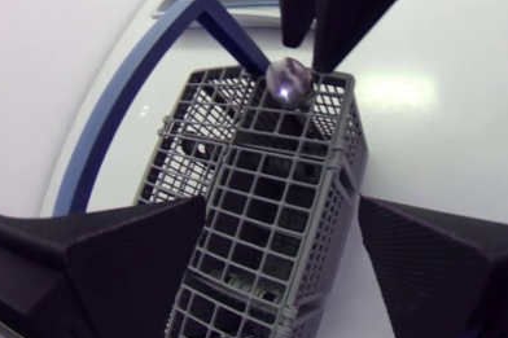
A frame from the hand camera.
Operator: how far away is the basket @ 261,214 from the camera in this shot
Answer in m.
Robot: about 0.180 metres
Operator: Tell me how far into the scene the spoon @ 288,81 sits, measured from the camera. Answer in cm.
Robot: about 18.4 centimetres
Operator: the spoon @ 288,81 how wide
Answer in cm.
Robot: about 3.0 centimetres
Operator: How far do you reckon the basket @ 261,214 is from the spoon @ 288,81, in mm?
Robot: about 86 millimetres
